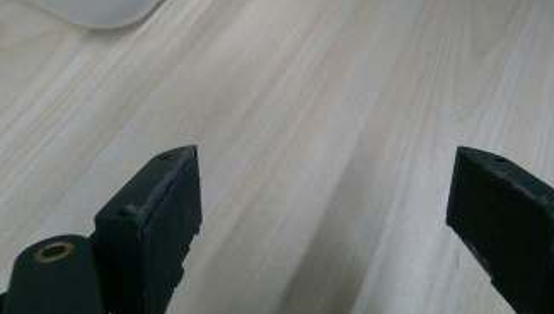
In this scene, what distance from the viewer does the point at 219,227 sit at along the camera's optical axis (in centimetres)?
13.3

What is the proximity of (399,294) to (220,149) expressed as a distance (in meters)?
0.085

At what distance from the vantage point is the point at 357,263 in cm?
13.3

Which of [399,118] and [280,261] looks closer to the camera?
[280,261]

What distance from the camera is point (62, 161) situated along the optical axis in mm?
135

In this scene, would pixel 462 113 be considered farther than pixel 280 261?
Yes

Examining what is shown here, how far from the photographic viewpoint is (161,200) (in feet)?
0.243

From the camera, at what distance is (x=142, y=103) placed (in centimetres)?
14.8

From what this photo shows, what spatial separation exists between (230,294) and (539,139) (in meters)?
0.153

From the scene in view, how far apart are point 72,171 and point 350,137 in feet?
0.348

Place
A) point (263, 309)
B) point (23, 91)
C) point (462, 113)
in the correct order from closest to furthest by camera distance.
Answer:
point (263, 309) → point (23, 91) → point (462, 113)

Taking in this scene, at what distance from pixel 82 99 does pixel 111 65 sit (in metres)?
0.019

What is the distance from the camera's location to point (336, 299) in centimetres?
12.8

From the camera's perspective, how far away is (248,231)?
13.4 cm

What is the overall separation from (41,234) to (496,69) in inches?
8.17

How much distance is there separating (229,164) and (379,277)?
6.9cm

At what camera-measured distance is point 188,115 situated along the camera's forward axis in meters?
0.149

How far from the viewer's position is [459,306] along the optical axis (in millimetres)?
131

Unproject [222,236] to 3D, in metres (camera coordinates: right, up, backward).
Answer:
(-0.019, -0.028, -0.132)

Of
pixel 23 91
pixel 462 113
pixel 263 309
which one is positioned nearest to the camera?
pixel 263 309

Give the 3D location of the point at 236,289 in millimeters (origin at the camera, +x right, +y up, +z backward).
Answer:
(-14, -44, -125)

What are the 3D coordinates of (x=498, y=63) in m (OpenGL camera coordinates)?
(0.113, 0.047, -0.181)

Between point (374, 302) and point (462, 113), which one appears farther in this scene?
point (462, 113)
